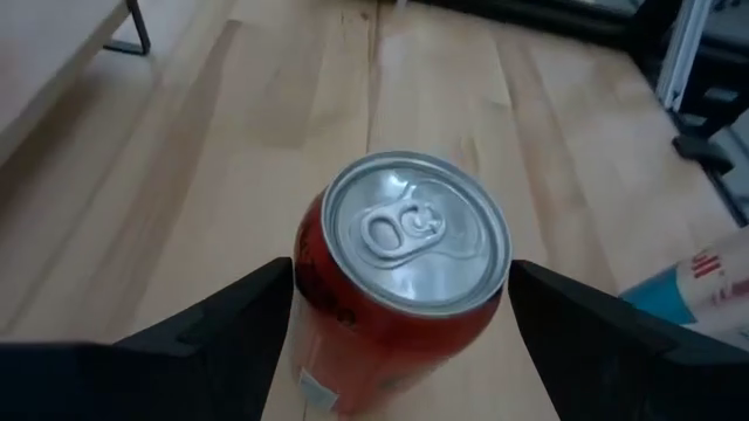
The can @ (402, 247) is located 15 mm from the end effector's fingertips.
